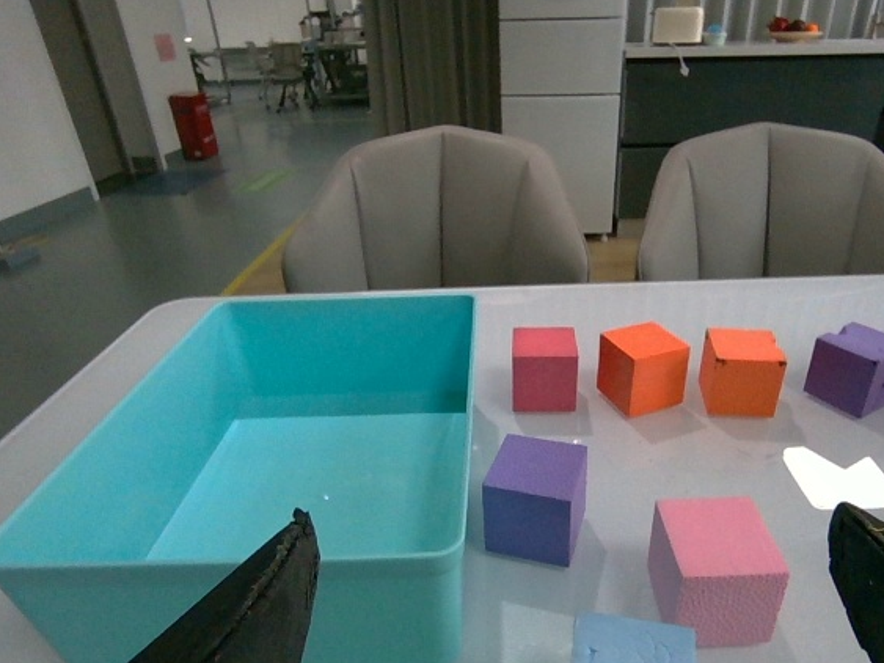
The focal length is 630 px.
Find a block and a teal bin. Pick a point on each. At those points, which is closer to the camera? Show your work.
Block: pixel (716, 564), depth ~ 33.9 cm
Teal bin: pixel (327, 407), depth ~ 60.3 cm
Depths: 33.9 < 60.3
Closer to the camera: block
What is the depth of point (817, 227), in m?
1.04
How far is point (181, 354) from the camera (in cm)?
50.0
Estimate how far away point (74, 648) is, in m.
0.33
